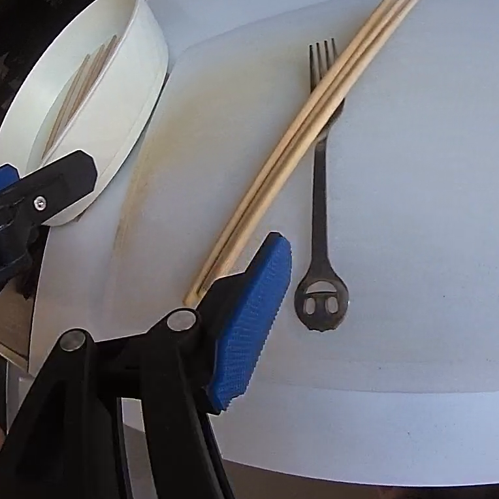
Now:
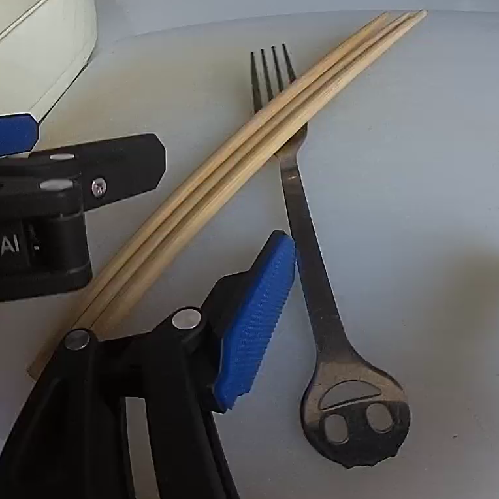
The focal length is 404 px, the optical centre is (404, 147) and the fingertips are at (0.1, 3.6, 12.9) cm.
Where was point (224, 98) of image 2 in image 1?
[288, 84]
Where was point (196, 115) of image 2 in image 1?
[267, 104]
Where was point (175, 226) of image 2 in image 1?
[255, 205]
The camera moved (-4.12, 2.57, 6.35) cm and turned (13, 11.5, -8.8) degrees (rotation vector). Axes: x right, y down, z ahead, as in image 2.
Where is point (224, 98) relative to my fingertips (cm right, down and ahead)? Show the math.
Same point in image 1: (288, 84)
Lens distortion: significant, but it mostly cancels in the depth
With the camera's turn undone = (288, 84) rotated by (-13, -11.5, 8.8) degrees = (201, 150)
Shift in y = 150 - 98 = 52 px
Pixels from centre = 150 - 147 = 3 px
Depth = (focal length × move down - pixels from centre × move ahead) / shift = (404 × 2.57 - 3 × 6.35) / 52 = (1038.28 - 19.05) / 52 = 1019.23 / 52 = 19.6 cm
Right of the camera ≈ -9.5 cm
Down from the camera ≈ -2.6 cm
From the fingertips = (right, down, depth) - fingertips = (-9.5, -2.6, 19.6) - (0.1, 3.6, 12.9) = (-9.6, -6.2, 6.7) cm
Would the fingertips close on that exact spot? no
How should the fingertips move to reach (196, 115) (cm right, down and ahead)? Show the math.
Same point in image 1: (267, 104)
Lens distortion: significant, but it mostly cancels in the depth
With the camera's turn undone = (267, 104) rotated by (-13, -11.5, 8.8) degrees = (171, 167)
Shift in y = 167 - 115 = 52 px
Pixels from centre = 167 - 147 = 20 px
Depth = (focal length × move down - pixels from centre × move ahead) / shift = (404 × 2.57 - 20 × 6.35) / 52 = (1038.28 - 127) / 52 = 911.28 / 52 = 17.5 cm
Right of the camera ≈ -9.9 cm
Down from the camera ≈ -1.6 cm
From the fingertips = (right, down, depth) - fingertips = (-9.9, -1.6, 17.5) - (0.1, 3.6, 12.9) = (-10.0, -5.2, 4.6) cm
Would the fingertips close on that exact spot? no
